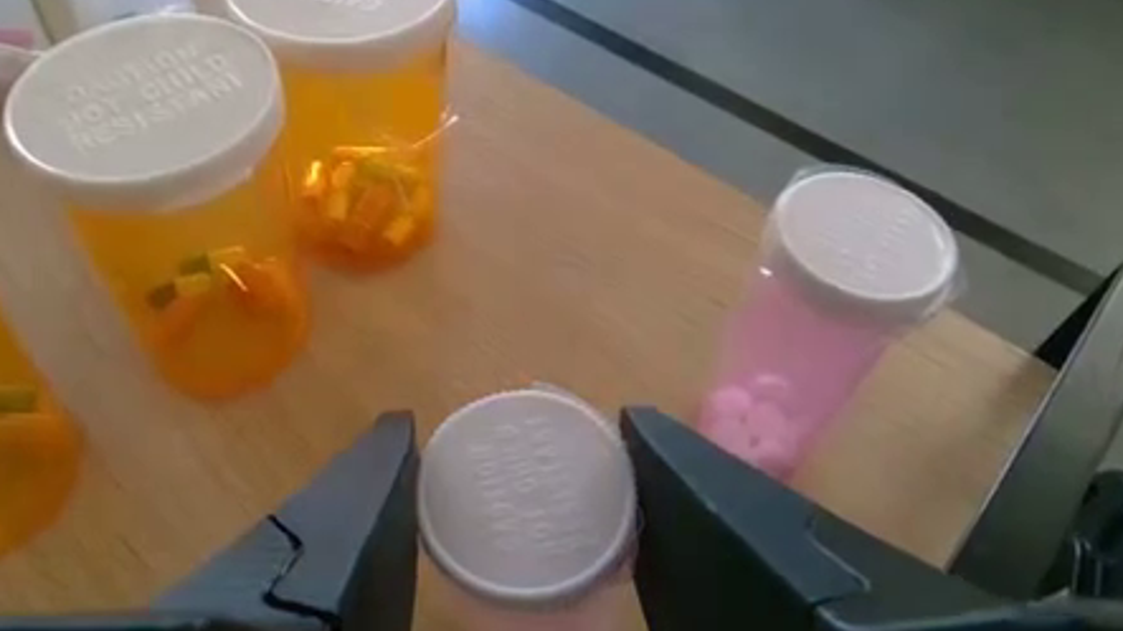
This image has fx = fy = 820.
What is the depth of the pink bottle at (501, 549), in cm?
9.2
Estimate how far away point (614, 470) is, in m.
0.10
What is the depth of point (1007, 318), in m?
1.45
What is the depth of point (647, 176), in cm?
21.9
